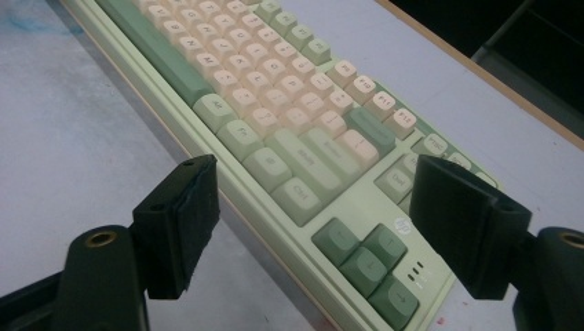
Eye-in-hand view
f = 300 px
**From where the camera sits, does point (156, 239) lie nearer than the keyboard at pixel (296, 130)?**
Yes.

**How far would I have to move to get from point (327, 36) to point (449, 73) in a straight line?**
Approx. 16.2 cm.

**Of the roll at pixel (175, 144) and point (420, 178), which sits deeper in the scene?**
Roll not visible.

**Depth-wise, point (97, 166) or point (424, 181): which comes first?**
Point (424, 181).

